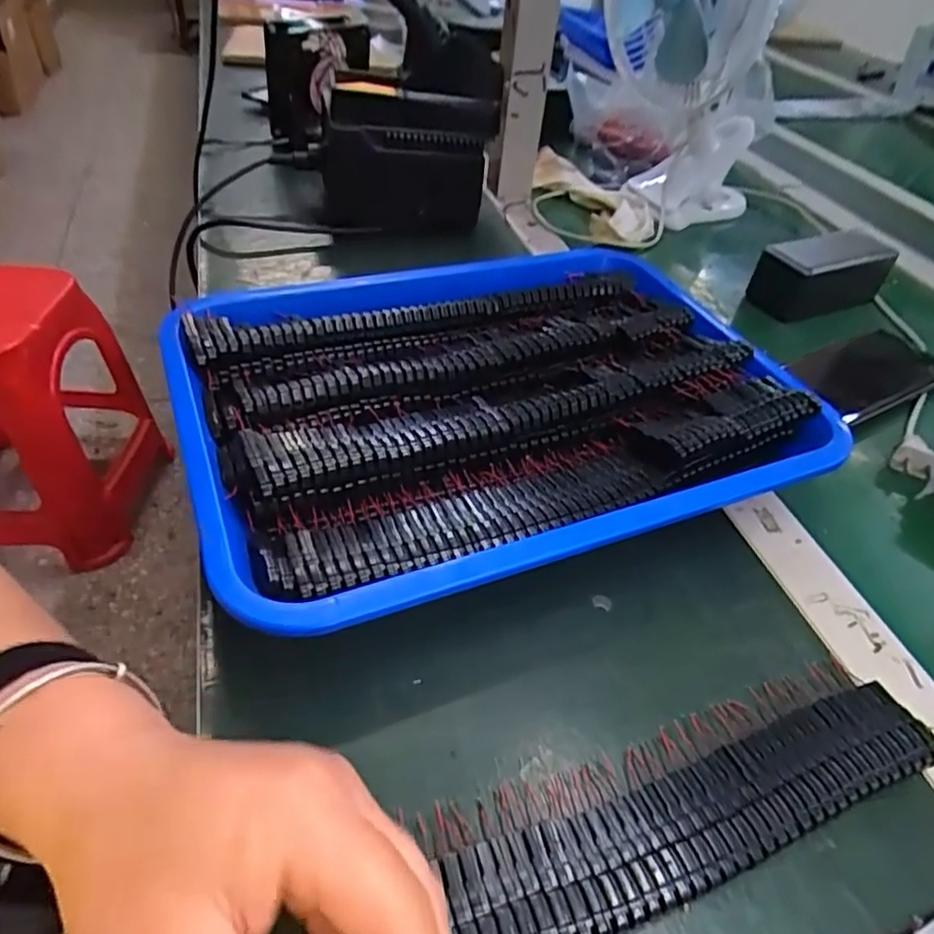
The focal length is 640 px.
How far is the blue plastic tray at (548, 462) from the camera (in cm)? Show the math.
Endpoints: (197, 539), (836, 411)
True span ≈ 40.1 cm
Span in pixels = √((836 − 197)² + (539 − 411)²) = 652 px
Depth = focal length × true span / span in pixels = 640 × 40.1 / 652 = 39.4 cm
